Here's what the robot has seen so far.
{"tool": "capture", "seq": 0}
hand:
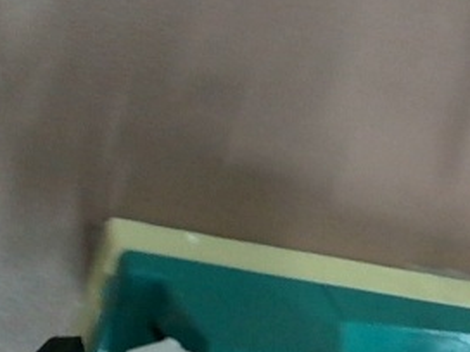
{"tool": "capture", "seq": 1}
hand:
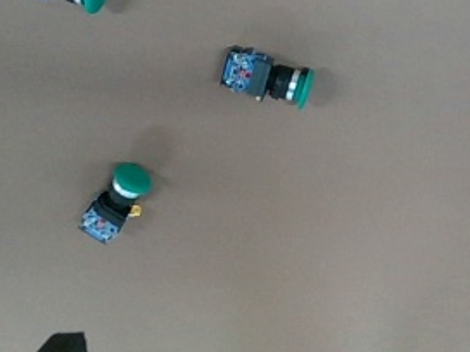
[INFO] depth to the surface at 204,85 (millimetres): 628
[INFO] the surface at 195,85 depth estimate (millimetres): 629
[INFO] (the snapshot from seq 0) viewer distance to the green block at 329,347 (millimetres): 149
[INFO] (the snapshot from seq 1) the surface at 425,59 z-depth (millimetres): 586
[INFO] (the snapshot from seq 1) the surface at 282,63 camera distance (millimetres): 607
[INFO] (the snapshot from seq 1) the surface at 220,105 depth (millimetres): 635
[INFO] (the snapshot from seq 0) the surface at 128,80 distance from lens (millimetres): 156
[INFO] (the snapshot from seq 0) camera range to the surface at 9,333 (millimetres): 176
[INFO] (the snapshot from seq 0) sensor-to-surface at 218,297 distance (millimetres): 153
